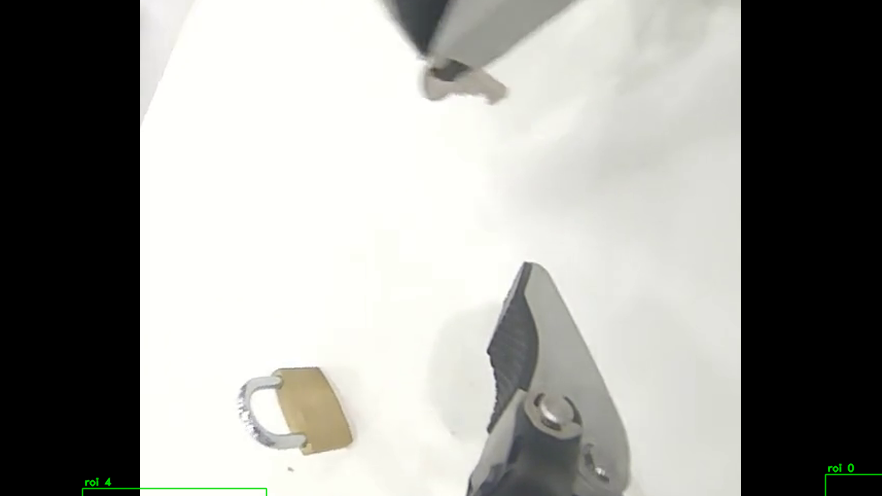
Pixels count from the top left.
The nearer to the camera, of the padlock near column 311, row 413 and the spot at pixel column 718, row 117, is the spot at pixel column 718, row 117.
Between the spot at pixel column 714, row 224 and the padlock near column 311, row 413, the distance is 18.6 cm.
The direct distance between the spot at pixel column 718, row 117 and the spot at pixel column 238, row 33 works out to 31.7 cm.
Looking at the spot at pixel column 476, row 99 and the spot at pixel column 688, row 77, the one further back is the spot at pixel column 476, row 99.
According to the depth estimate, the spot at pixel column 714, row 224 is 20.2 cm from the camera.
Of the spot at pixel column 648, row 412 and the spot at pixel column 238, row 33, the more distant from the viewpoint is the spot at pixel column 238, row 33.
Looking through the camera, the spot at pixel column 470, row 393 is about 23.2 cm away.
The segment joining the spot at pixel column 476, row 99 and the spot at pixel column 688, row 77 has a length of 8.3 cm.
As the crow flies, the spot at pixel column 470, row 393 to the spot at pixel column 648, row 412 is 6.7 cm.
